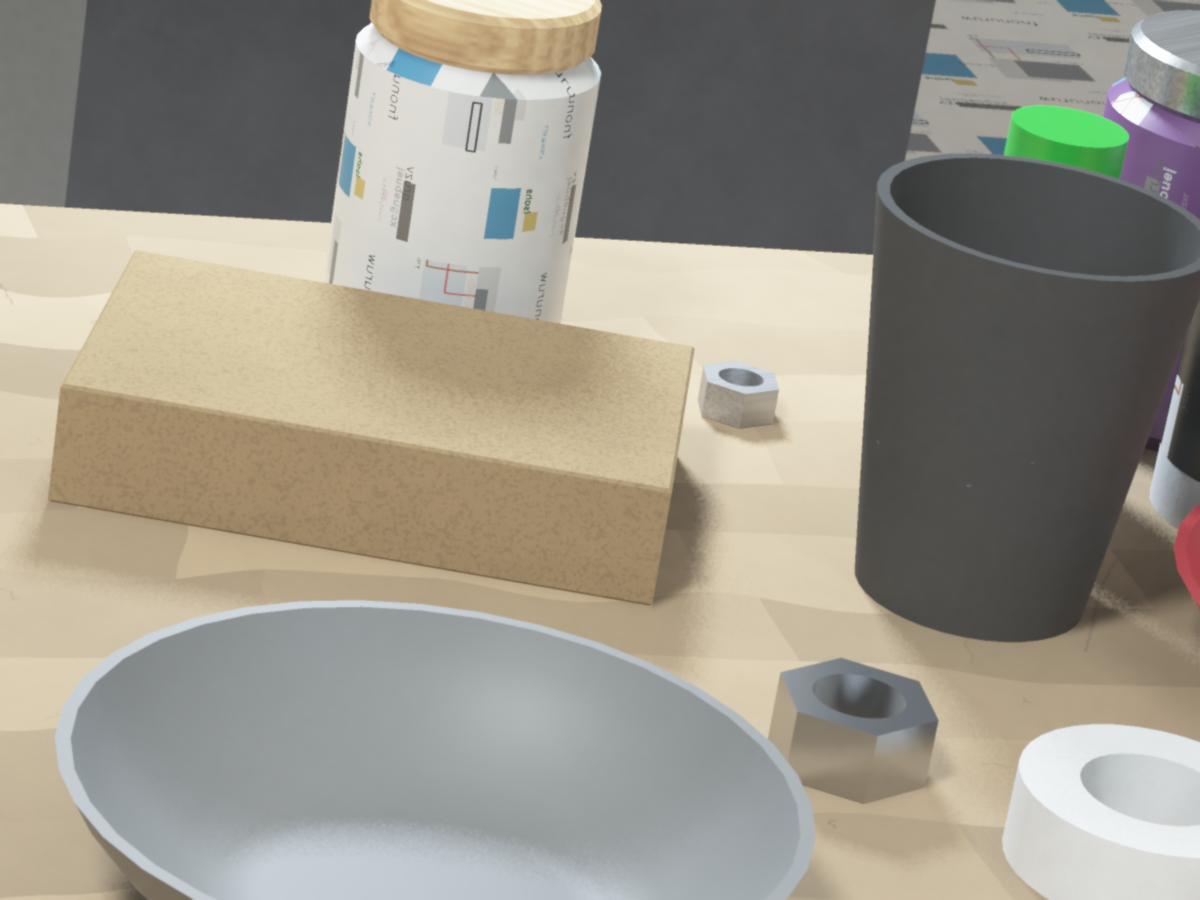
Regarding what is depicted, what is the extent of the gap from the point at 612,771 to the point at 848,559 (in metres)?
0.172

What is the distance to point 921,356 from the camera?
3.124ft

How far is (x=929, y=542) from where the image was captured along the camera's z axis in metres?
0.970

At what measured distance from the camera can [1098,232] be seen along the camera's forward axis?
100.0cm

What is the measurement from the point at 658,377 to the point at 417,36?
0.106 metres

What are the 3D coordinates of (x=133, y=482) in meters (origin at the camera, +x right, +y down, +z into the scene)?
(-0.110, 0.008, 0.965)

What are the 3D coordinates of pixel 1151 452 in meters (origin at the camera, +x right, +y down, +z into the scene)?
(0.149, 0.001, 1.105)

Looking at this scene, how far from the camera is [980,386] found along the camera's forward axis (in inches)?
37.24

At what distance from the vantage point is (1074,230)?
1.002 meters

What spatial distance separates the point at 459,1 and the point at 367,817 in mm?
267

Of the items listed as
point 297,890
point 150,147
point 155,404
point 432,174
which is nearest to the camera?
point 297,890

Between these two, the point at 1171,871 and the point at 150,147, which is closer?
the point at 1171,871

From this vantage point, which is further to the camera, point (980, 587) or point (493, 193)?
point (493, 193)

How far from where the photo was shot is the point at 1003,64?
3.672 m

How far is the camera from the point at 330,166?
207.0 centimetres

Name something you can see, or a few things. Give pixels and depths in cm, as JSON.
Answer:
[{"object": "cup", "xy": [1011, 384], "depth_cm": 94.3}, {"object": "jar", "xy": [466, 152], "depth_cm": 103.5}]

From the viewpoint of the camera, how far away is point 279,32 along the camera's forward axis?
203.4 cm

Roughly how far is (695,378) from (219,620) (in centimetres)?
28.0
